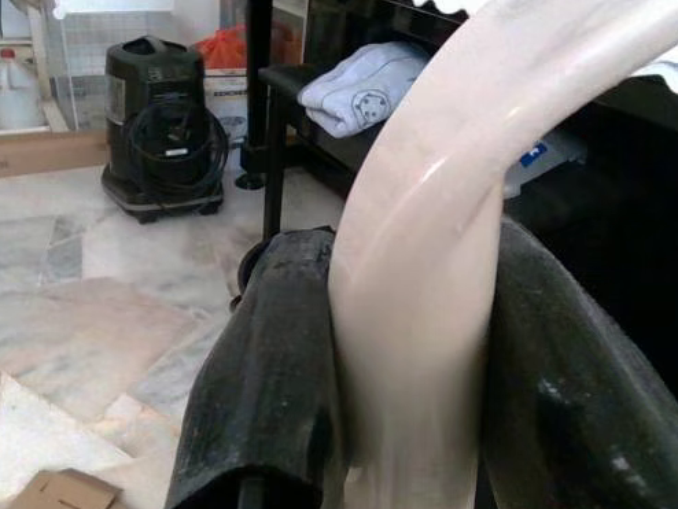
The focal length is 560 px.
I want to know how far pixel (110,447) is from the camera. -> 869 mm.
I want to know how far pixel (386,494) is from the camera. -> 78 mm.
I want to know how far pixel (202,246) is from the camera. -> 1332 mm.
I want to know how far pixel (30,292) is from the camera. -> 1129 mm.
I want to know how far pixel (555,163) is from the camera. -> 788 mm.
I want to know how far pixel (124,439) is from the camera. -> 882 mm.
